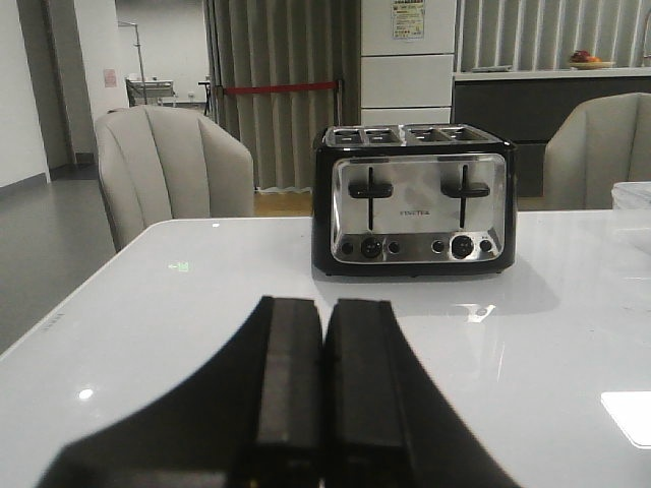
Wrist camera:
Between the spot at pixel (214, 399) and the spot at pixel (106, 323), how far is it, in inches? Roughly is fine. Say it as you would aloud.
Twenty-two inches
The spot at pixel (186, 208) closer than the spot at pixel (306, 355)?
No
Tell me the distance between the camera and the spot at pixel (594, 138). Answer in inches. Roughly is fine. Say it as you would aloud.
Sixty-five inches
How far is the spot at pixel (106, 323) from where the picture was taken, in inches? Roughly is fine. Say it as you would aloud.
Twenty-two inches
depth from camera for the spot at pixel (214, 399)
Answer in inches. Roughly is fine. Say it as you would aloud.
Three inches
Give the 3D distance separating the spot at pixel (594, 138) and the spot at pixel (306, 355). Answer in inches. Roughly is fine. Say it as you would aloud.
Seventy-one inches
